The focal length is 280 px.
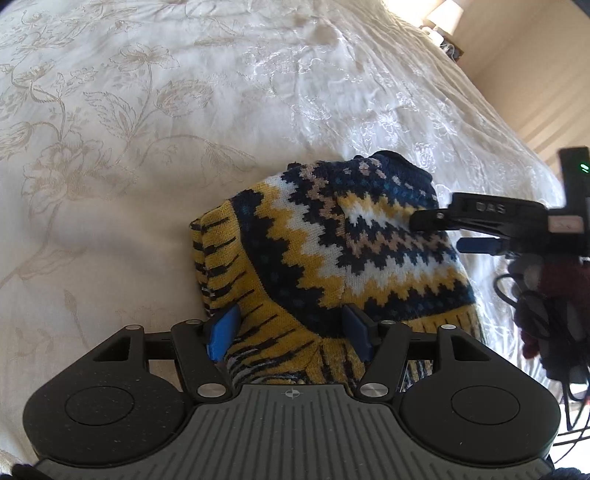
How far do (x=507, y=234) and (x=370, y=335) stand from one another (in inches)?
5.94

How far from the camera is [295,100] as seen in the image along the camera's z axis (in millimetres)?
265

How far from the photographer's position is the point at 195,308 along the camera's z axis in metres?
0.143

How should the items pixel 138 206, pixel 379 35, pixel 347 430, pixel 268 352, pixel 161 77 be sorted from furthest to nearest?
1. pixel 379 35
2. pixel 161 77
3. pixel 138 206
4. pixel 268 352
5. pixel 347 430

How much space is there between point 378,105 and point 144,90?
0.301 meters

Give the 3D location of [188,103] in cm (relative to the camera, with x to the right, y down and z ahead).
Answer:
(-9.0, -12.3, 20.1)

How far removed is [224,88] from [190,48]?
8.3cm

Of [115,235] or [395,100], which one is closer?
[115,235]

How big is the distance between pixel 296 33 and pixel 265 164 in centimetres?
33.0

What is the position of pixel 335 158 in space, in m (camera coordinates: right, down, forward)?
(0.040, -0.085, 0.250)

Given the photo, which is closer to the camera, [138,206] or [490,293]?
[138,206]

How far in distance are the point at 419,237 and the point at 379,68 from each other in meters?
0.416

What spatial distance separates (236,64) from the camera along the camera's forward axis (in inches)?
9.80

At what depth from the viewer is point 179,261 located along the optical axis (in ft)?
0.495

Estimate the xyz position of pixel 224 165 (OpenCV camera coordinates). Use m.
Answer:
(-0.050, -0.060, 0.191)

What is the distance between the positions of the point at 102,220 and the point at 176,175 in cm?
6.0

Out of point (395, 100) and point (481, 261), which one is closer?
point (481, 261)

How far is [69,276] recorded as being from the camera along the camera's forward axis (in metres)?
0.117

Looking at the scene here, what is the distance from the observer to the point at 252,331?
0.440ft

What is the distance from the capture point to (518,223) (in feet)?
0.454

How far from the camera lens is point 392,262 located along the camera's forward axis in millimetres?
174

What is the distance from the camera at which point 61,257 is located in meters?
0.118

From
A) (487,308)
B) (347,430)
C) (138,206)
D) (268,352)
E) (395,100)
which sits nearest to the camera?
(347,430)
